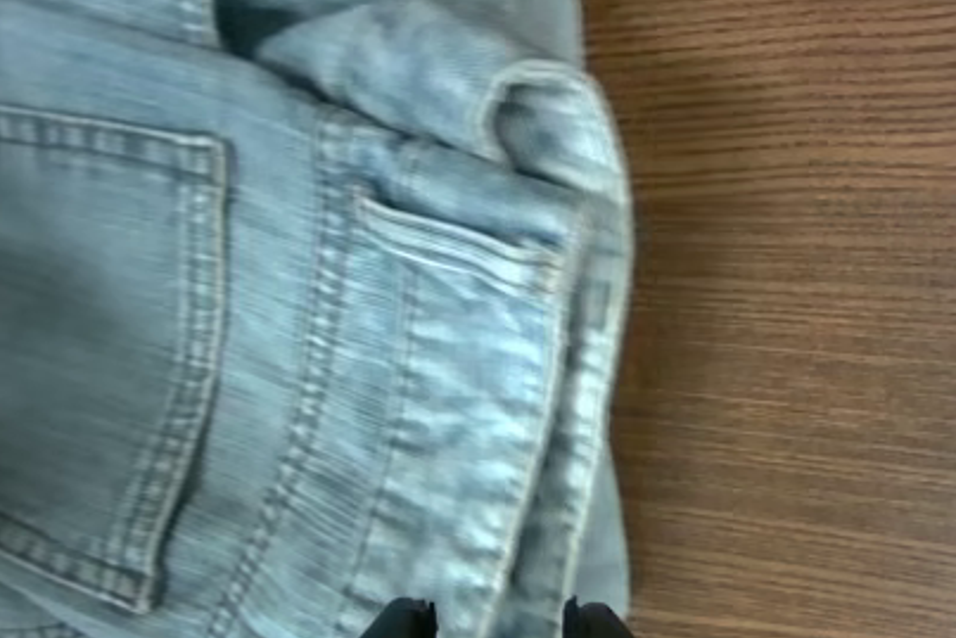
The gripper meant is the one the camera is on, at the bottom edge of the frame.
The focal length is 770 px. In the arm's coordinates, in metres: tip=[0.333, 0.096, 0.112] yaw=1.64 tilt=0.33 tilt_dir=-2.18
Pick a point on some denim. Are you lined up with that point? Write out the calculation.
Denim: at (181, 399)
Where the gripper would land: (608, 405)
Offset right in the picture: about -0.135 m
Offset up in the picture: about -0.013 m
Picture right, in the arm's axes = (cos(yaw), sin(yaw)) = (cos(1.64), sin(1.64)) = (-0.069, 0.998)
Picture up, in the arm's axes = (-sin(yaw), cos(yaw)) = (-0.998, -0.069)
Move = offset right * picture right + offset up * picture up = -0.135 * (-0.069, 0.998) + (-0.013) * (-0.998, -0.069) = (0.022, -0.134) m
Target = tip + move = (0.333, 0.096) + (0.022, -0.134) = (0.355, -0.038) m
Length of the move = sqrt(0.022^2 + (-0.134)^2) = 0.136 m
Lined up (within 0.02 m)? 0.136 >= 0.02, so no
